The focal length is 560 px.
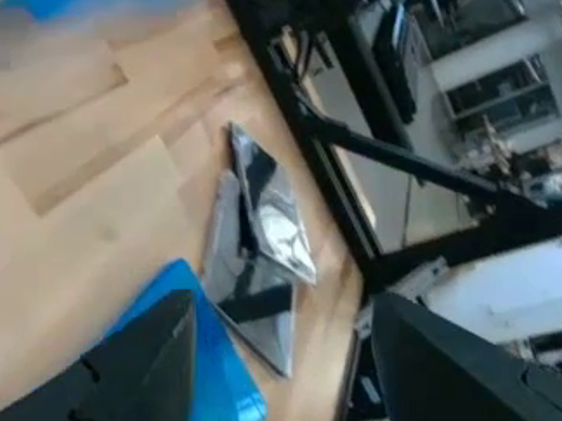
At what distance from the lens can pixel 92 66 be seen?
1.406 feet

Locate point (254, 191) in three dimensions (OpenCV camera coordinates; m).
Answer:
(-0.028, -0.019, 0.559)

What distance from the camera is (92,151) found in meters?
0.394

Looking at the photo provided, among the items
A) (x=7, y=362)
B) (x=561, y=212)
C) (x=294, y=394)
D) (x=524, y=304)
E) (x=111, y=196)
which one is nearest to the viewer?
(x=7, y=362)

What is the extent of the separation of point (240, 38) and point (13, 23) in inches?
16.04

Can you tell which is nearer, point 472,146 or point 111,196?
point 111,196

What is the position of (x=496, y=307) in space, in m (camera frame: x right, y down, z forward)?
(1.470, 0.667, 3.953)

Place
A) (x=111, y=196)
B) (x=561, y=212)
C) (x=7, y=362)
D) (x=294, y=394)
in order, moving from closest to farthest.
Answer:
(x=7, y=362)
(x=111, y=196)
(x=294, y=394)
(x=561, y=212)

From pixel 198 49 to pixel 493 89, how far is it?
14.609ft

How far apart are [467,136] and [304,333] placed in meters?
4.480

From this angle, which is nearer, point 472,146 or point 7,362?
point 7,362

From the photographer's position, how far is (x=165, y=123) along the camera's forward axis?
0.507 meters

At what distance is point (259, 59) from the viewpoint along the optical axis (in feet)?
2.406

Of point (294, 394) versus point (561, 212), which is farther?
point (561, 212)

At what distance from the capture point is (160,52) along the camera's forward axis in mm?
542

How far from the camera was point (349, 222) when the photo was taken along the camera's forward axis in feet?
2.573

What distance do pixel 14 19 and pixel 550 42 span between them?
480.1cm

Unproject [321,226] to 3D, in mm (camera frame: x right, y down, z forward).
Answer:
(51, 20, 726)

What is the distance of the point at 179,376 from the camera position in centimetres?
8.7

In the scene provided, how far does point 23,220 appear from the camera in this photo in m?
0.311

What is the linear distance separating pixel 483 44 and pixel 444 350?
4.995m

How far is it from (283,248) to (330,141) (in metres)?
0.245

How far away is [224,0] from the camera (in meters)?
0.722
